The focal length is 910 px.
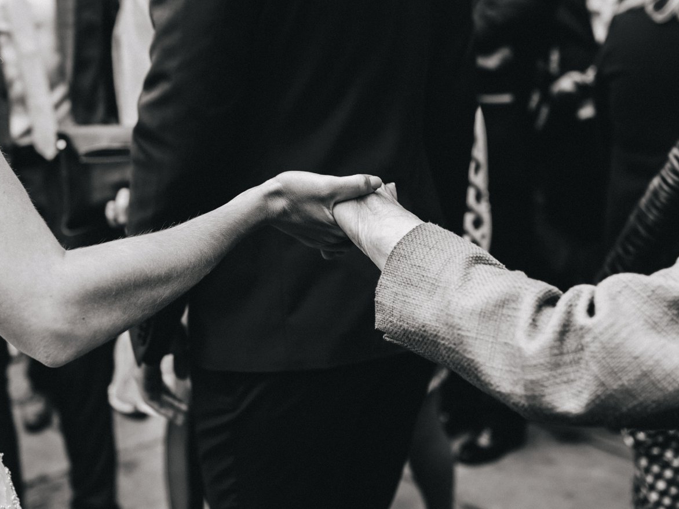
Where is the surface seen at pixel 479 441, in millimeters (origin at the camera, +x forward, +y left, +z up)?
(3768, -578, -771)

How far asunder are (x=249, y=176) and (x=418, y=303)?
0.70 m

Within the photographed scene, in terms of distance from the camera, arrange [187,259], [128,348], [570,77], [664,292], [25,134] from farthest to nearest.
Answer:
[570,77]
[25,134]
[128,348]
[187,259]
[664,292]

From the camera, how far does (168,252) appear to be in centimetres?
136

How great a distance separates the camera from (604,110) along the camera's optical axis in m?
3.17

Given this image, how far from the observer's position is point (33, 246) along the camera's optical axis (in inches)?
47.5

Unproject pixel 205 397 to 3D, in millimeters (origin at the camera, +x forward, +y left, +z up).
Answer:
(1902, 276, -295)

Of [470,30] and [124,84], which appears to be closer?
[470,30]

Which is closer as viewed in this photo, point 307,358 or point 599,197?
point 307,358

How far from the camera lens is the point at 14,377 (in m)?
5.21

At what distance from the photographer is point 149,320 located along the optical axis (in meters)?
1.83

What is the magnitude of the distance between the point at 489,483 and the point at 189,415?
161cm

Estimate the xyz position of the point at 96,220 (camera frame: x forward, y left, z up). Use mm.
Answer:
(2437, 642, 91)

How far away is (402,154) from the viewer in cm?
185

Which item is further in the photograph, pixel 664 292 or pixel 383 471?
pixel 383 471

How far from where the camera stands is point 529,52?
363 cm

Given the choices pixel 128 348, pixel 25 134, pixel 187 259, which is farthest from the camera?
pixel 25 134

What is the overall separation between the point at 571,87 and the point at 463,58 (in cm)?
186

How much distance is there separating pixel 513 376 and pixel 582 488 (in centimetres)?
266

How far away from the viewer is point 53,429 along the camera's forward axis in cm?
435

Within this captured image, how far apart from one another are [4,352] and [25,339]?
1.76 metres

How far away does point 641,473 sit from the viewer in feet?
8.98

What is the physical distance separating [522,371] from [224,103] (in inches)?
33.2
